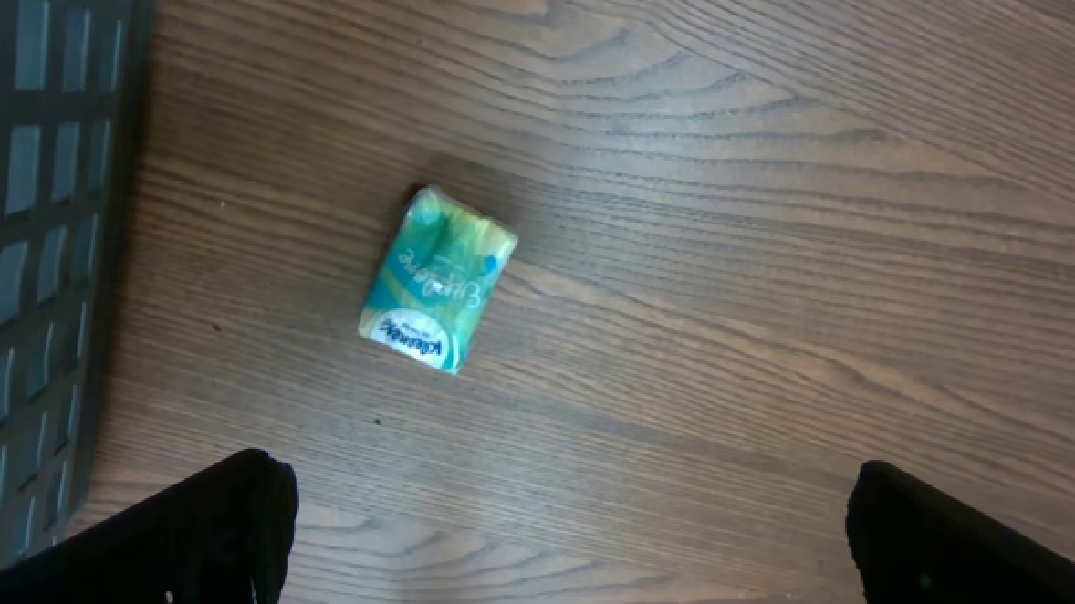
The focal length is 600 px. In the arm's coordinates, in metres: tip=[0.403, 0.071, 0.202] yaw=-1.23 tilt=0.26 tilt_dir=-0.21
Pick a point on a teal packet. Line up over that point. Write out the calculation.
Teal packet: pixel (449, 250)
Spot straight below the gripper: (507, 260)
Error right in the image: about -0.025 m
Error up in the image: about 0.006 m
Image right, in the arm's axes = (cos(yaw), sin(yaw)) = (cos(-1.23), sin(-1.23)) = (0.334, -0.942)
Image up, in the arm's axes = (-sin(yaw), cos(yaw)) = (0.942, 0.334)
Move = error right * image right + error up * image up = -0.025 * (0.334, -0.942) + 0.006 * (0.942, 0.334) = (-0.003, 0.026) m
Goal = tip + move = (0.403, 0.071) + (-0.003, 0.026) = (0.400, 0.097) m
Distance to move = sqrt((-0.003)^2 + 0.026^2) = 0.026 m
Lined up before the move (within 0.02 m)? 0.026 >= 0.02, so no
